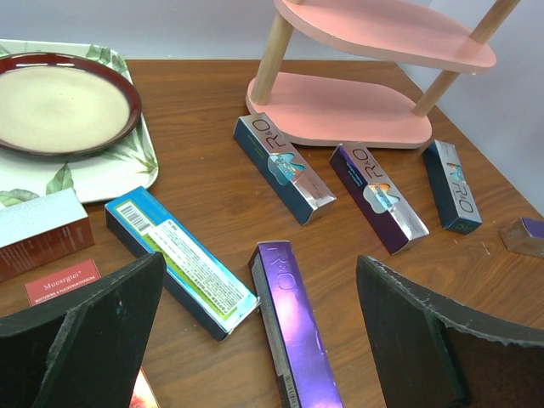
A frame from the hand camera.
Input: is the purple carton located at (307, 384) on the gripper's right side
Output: Yes.
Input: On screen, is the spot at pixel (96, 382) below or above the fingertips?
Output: Below.
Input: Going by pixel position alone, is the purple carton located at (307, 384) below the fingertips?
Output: Yes.
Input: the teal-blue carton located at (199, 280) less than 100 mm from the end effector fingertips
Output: No.
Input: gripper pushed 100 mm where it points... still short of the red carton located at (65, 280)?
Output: No.
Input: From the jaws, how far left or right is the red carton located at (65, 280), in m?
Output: left 0.183
